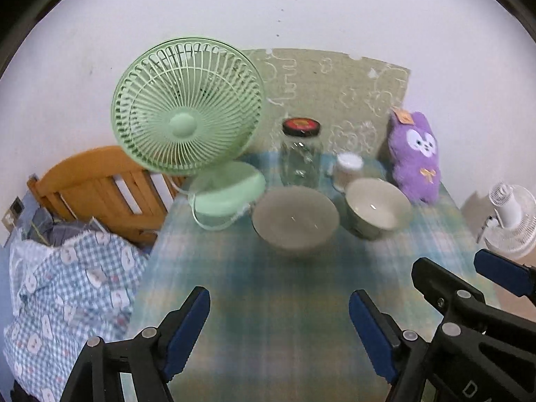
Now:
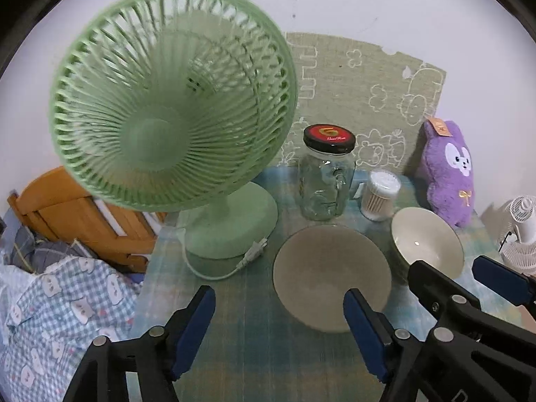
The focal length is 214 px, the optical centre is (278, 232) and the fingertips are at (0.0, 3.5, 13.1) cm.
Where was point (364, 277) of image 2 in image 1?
[322, 225]
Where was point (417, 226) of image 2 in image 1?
[374, 193]
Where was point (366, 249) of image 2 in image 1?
[325, 206]
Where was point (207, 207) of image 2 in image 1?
[212, 179]
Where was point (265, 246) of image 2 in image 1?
[252, 208]
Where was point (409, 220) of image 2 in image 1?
[366, 189]
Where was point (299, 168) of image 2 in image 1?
[281, 151]
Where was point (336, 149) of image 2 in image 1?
[304, 134]
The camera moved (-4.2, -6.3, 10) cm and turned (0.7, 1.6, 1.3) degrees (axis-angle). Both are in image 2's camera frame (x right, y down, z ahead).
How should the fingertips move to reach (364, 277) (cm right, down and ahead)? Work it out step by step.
Match in image 1: (322, 225)
Lens distortion: too large to triangulate
Depth by eye ≈ 23.4 cm
Right of the camera ≈ 10.2 cm
Down from the camera ≈ 5.3 cm
Offset = (right, down, depth) - fingertips = (10.2, 5.3, 23.4) - (0.0, 3.5, 13.1) = (10.2, 1.8, 10.3) cm
Between the fingers? no
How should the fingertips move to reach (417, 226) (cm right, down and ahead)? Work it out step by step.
Match in image 1: (374, 193)
Lens distortion: too large to triangulate
Depth by eye ≈ 27.4 cm
Right of the camera ≈ 21.1 cm
Down from the camera ≈ -0.9 cm
Offset = (right, down, depth) - fingertips = (21.1, -0.9, 27.4) - (0.0, 3.5, 13.1) = (21.1, -4.4, 14.3) cm
Between the fingers? no
